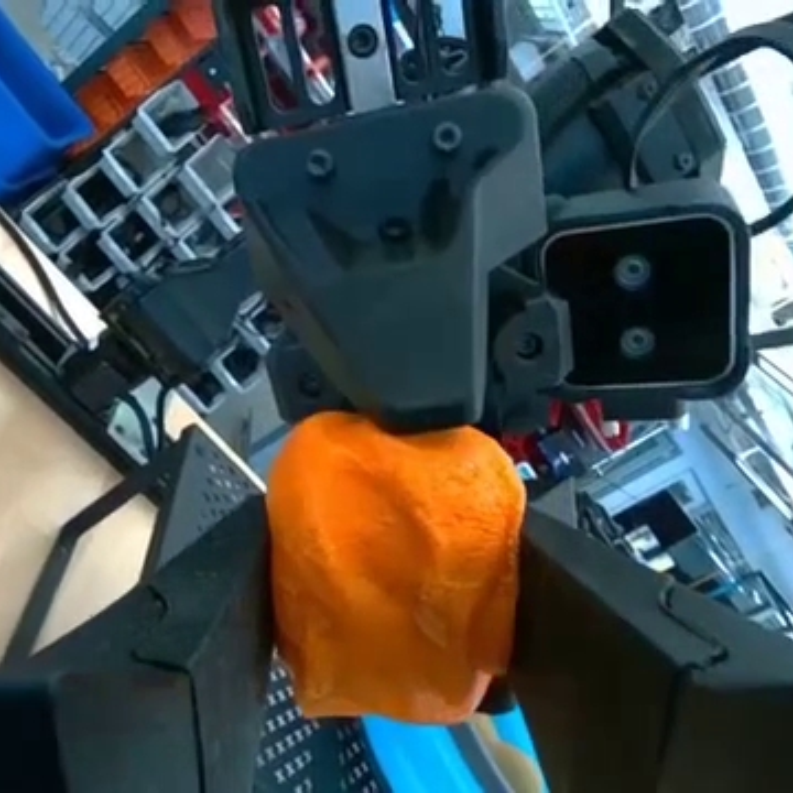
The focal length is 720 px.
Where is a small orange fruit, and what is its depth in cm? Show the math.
Pixel: (395, 505)
Edge pixels: (385, 715), (398, 436)
Apparent size = √((398 − 385)² + (715 − 436)²) = 279 px
Actual size ≈ 3.6 cm
Distance = focal length × actual size / apparent size = 720 × 3.6 / 279 = 9.3 cm
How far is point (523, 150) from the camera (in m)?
0.13
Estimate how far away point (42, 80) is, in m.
2.09
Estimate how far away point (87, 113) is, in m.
2.34
